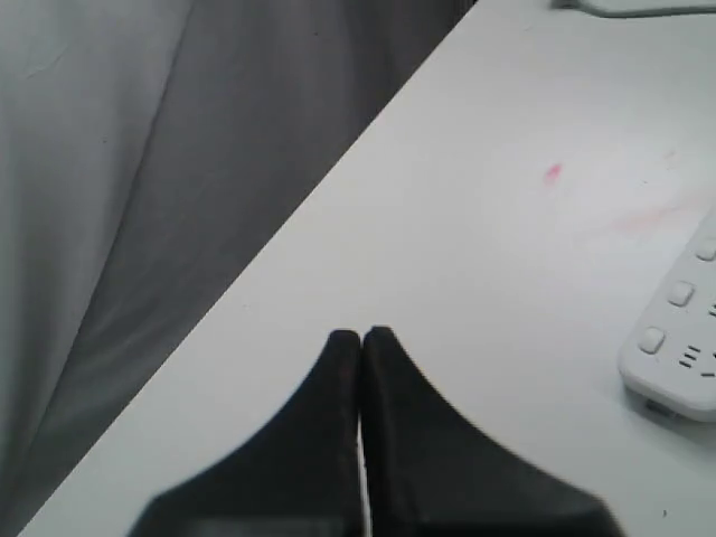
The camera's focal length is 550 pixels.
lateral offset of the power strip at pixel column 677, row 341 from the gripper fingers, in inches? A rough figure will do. 9 to the right
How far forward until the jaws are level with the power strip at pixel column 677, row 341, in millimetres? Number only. 235
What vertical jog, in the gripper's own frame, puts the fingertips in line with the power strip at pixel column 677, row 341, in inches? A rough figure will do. 5 down
